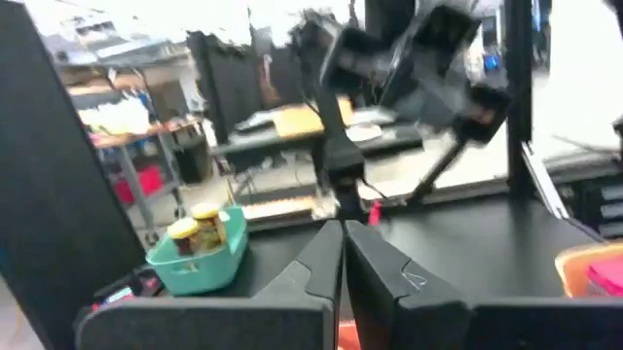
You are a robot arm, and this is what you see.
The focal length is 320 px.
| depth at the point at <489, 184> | 698 mm |
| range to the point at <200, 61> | 1057 mm |
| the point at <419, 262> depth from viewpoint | 510 mm |
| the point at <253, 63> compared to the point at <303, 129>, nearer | The point at <303, 129> |
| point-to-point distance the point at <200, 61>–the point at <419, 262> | 941 mm |
